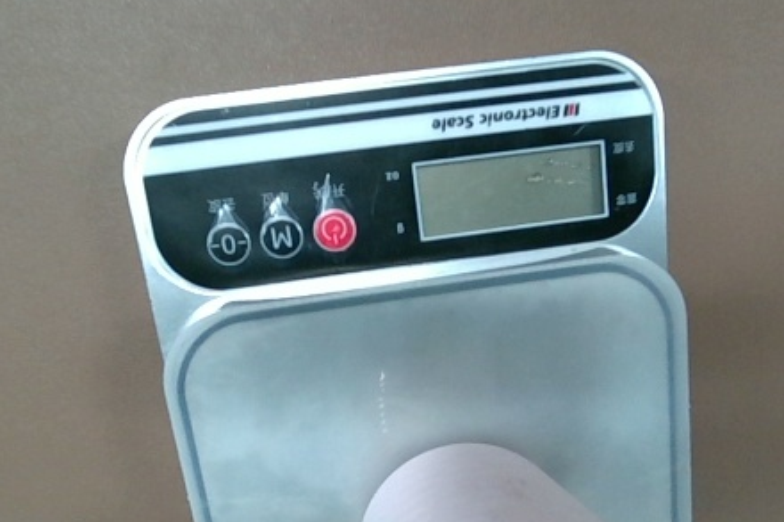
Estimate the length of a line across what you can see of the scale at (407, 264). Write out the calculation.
True size ≈ 15.3 cm
Edge pixels: (177, 439), (686, 375)
Size in the image = √((686 - 177)² + (439 - 375)²) = 513 px
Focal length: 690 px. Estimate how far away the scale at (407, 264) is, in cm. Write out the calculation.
Depth = focal length · true size / size in the image = 690 · 15.3 / 513 = 20.6 cm
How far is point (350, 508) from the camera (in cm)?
20.7
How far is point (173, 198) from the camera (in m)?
0.191
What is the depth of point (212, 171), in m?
0.190
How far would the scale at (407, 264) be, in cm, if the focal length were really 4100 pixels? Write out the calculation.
Depth = focal length · true size / size in the image = 4100 · 15.3 / 513 = 122.3 cm
